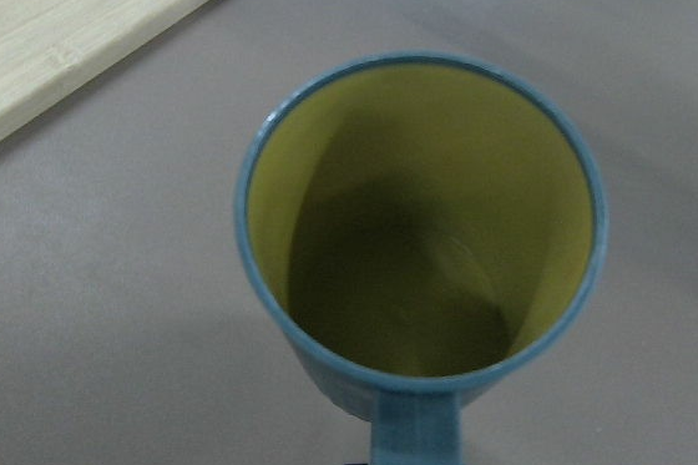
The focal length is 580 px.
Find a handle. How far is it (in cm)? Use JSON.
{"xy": [414, 426], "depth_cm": 10.3}
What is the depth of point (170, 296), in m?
0.263
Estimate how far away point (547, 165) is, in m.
0.133
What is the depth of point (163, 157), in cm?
30.6
